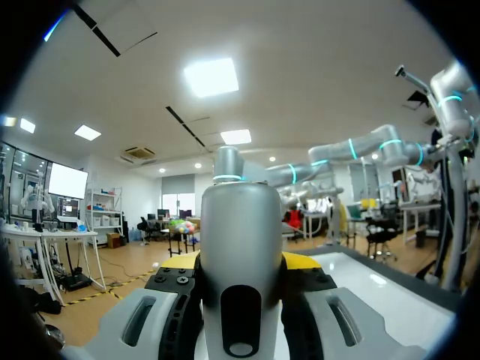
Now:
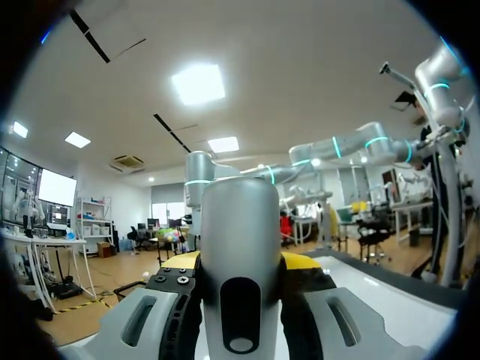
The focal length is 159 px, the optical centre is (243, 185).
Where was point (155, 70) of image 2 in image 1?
[167, 63]
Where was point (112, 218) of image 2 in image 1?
[122, 209]
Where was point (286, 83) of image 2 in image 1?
[300, 78]
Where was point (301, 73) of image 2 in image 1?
[314, 68]
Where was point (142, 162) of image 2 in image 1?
[153, 153]
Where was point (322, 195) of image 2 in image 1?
[334, 191]
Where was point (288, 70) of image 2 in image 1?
[302, 64]
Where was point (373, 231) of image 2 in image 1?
[381, 229]
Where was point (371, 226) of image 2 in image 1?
[379, 224]
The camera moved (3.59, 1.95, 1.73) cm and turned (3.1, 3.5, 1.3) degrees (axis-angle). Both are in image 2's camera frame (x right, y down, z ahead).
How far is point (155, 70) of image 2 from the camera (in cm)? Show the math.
Match in image 1: (167, 63)
Lens distortion: too large to triangulate
Estimated depth ≈ 129.0 cm
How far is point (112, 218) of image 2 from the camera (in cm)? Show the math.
Match in image 1: (122, 209)
Lens distortion: too large to triangulate
Estimated depth ≈ 361.6 cm
